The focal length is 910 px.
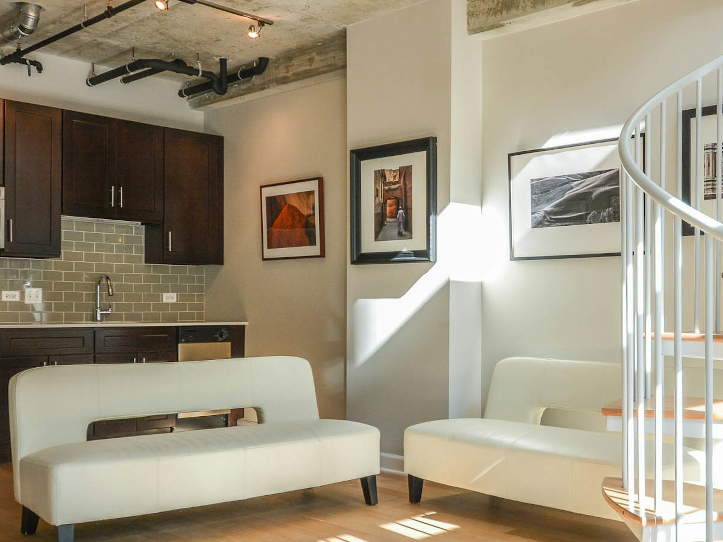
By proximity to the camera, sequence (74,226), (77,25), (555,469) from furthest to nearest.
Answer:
1. (74,226)
2. (77,25)
3. (555,469)

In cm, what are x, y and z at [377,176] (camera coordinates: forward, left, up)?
(578, -11, 60)

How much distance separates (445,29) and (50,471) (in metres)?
3.20

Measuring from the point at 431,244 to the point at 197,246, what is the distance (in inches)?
103

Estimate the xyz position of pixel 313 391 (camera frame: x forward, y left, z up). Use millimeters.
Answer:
(5057, 252, -655)

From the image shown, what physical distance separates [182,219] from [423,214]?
98.1 inches

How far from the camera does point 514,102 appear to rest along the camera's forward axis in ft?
17.3

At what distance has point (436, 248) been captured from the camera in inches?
210

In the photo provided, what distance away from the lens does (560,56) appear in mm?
5002

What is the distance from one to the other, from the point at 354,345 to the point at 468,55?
194cm

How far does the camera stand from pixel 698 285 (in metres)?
3.46

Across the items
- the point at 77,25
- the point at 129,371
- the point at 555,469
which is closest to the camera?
the point at 555,469

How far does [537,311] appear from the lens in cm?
506

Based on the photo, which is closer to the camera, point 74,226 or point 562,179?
point 562,179

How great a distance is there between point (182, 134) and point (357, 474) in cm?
365

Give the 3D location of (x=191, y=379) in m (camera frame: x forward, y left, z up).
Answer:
(4.69, 0.82, -0.54)

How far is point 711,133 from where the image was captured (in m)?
4.18

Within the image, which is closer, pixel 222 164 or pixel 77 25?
pixel 77 25

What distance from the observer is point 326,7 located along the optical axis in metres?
5.64

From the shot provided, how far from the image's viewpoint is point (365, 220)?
5.88 metres

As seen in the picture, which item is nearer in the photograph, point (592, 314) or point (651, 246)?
point (651, 246)

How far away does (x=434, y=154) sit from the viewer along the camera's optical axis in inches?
211

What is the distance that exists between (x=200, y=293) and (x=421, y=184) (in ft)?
9.35
